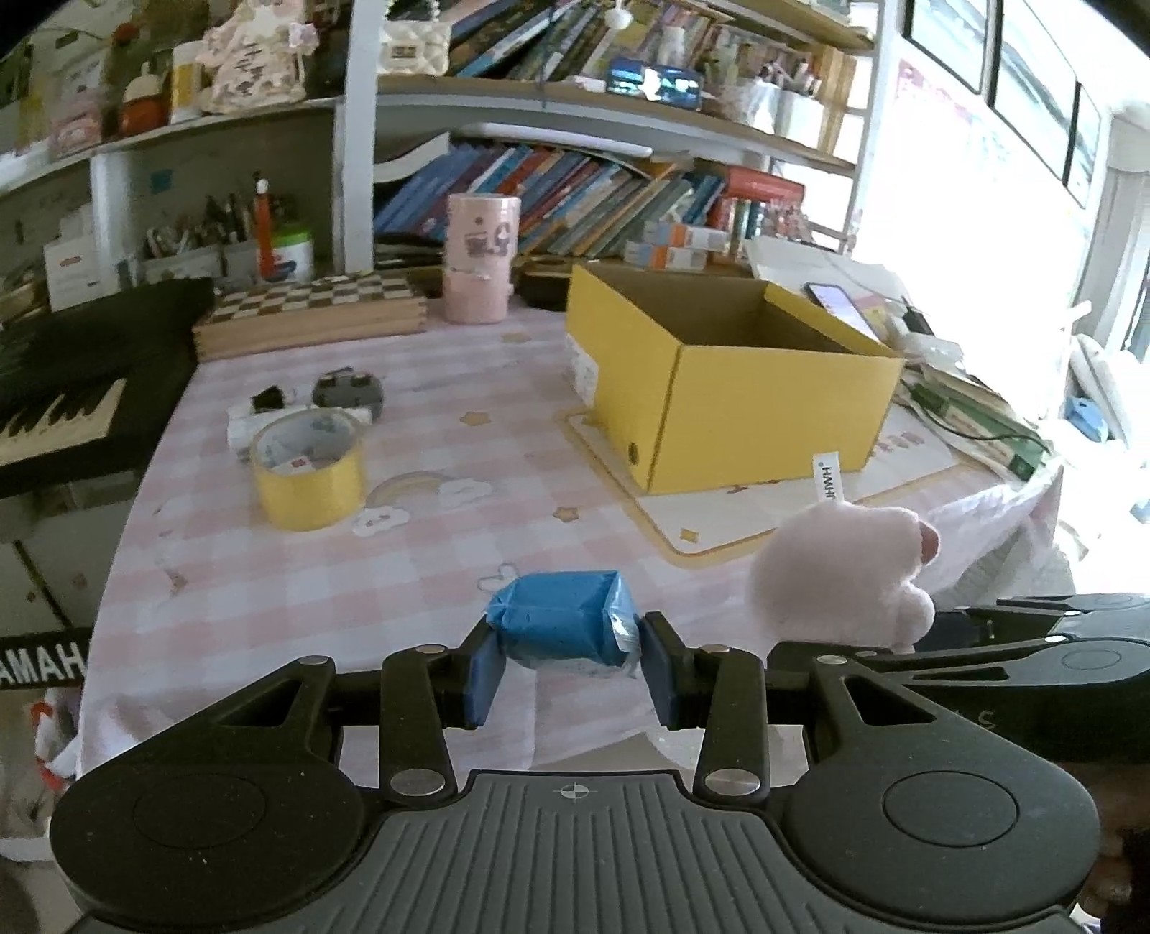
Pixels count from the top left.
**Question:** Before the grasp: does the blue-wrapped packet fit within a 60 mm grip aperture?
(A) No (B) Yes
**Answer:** (B)

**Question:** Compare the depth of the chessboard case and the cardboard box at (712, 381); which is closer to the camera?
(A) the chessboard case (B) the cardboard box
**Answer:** (B)

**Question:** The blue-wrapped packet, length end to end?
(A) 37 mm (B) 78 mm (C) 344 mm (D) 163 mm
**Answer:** (A)

